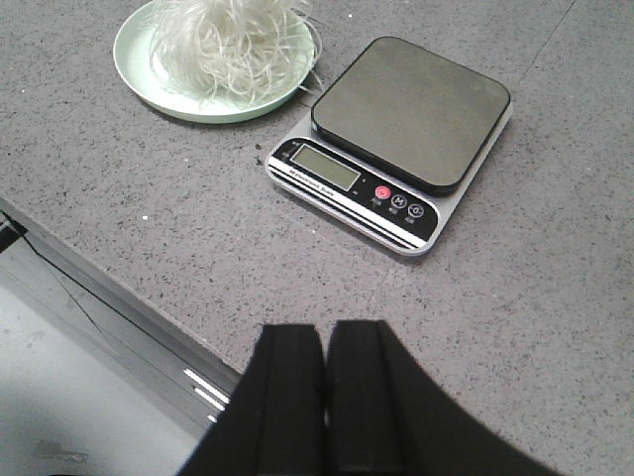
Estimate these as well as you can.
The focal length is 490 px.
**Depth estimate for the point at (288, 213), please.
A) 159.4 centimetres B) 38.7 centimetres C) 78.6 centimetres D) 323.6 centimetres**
B

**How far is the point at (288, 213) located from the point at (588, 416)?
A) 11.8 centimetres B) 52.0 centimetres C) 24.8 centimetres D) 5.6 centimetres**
C

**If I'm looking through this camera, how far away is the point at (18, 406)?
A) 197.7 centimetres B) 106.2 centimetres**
B

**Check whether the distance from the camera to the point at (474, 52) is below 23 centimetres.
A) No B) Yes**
A

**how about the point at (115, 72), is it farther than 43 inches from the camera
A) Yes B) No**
B

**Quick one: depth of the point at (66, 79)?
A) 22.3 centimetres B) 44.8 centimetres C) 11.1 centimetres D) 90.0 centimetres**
B

